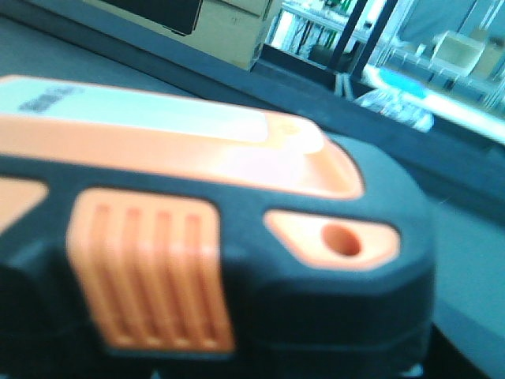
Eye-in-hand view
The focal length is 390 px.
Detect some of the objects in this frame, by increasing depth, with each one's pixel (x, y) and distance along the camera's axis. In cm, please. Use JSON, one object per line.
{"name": "orange and black case", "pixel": [140, 231], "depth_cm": 5.6}
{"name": "cardboard box", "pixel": [233, 31], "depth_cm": 71.2}

